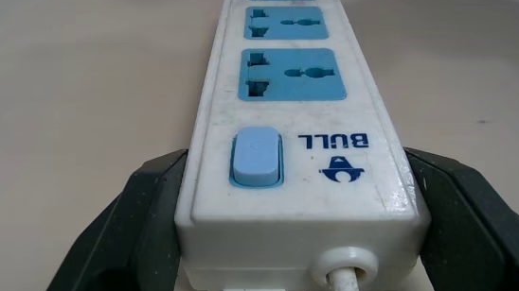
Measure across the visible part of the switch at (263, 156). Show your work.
True size ≈ 1.1 cm
Opposite edges: (233, 156), (280, 156)
Size in pixels = 280 - 233 = 47 px
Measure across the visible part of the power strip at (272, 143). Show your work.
True size ≈ 5.7 cm
Opposite edges: (186, 170), (386, 110)
Size in pixels = √((386 - 186)² + (170 - 110)²) = 209 px
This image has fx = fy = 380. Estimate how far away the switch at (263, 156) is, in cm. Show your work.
Distance from the camera = focal length × true size / size in pixels = 380 × 1.1 / 47 = 8.9 cm
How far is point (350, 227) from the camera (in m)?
0.08
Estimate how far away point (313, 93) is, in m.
0.11
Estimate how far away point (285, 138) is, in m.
0.10
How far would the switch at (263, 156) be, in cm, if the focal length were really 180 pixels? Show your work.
Distance from the camera = focal length × true size / size in pixels = 180 × 1.1 / 47 = 4.2 cm
